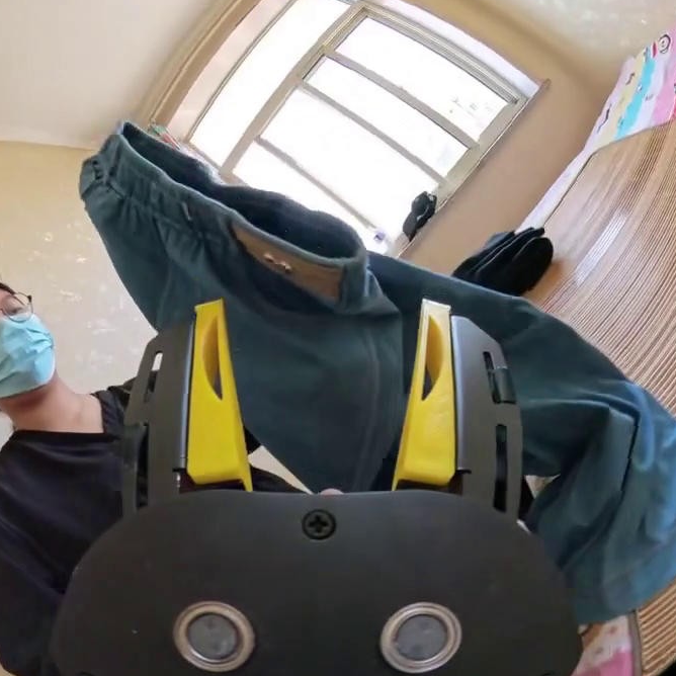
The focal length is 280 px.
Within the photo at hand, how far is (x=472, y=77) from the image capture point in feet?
3.511

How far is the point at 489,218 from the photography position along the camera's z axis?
117.0 centimetres

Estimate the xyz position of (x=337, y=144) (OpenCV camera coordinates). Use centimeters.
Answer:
(1.1, -109.6, 137.9)

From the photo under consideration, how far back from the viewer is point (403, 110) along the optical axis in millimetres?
1227

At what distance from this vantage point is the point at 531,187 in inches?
41.20

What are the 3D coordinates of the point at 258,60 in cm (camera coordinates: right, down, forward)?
(-51.4, -186.8, 128.3)

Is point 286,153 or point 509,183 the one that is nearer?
point 509,183

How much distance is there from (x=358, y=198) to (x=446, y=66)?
999mm

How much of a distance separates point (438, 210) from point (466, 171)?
0.254 m

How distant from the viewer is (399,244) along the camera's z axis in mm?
1428

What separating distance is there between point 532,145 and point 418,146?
1.986 ft

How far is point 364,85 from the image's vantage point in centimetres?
122.2

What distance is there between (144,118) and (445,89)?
2.038 meters

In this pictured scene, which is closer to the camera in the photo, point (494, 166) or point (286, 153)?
point (494, 166)

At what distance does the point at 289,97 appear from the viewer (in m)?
1.347

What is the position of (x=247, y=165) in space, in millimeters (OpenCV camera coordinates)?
(-581, -1109, 1558)

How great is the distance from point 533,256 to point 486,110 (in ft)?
4.139

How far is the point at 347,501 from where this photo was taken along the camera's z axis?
5.1cm

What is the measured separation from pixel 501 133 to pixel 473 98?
1.160ft

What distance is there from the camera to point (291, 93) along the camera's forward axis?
4.371 feet
